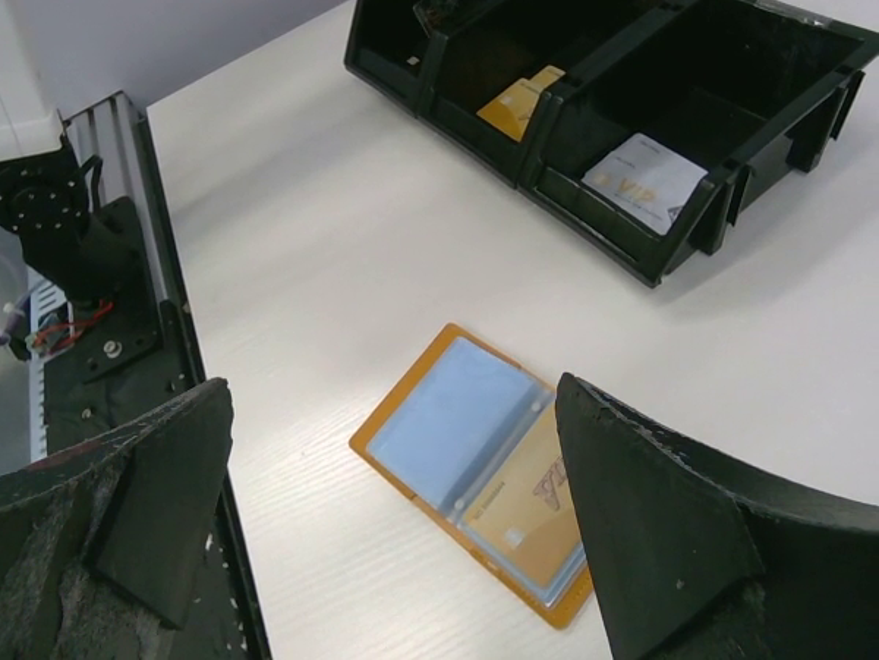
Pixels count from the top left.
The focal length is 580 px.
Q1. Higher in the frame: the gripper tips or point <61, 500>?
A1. The gripper tips.

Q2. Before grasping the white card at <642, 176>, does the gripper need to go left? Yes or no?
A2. No.

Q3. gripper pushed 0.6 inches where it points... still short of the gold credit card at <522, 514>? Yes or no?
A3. Yes.

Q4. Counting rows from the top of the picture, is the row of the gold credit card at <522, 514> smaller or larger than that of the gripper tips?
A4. Larger.

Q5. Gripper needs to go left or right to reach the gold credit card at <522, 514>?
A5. Right.

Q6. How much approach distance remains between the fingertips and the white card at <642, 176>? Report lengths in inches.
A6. ~9.8 inches.

